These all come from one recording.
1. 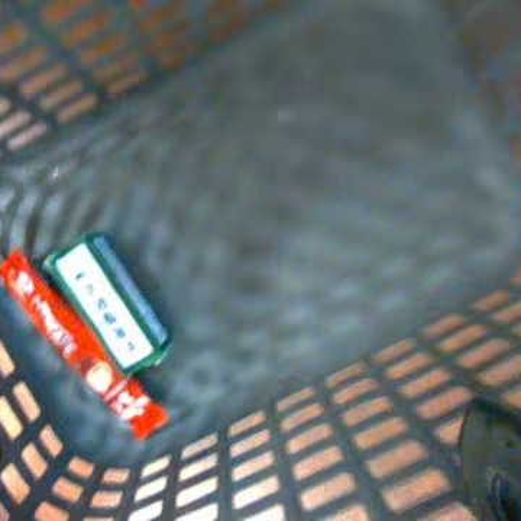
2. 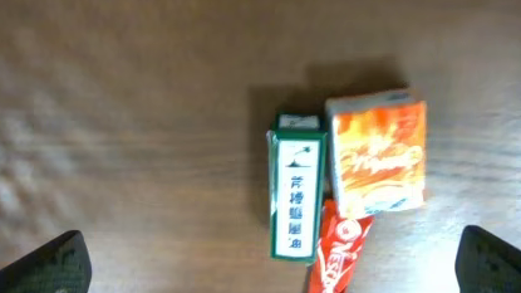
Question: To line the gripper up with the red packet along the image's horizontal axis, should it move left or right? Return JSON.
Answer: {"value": "right"}

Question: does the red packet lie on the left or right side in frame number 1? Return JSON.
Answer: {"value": "left"}

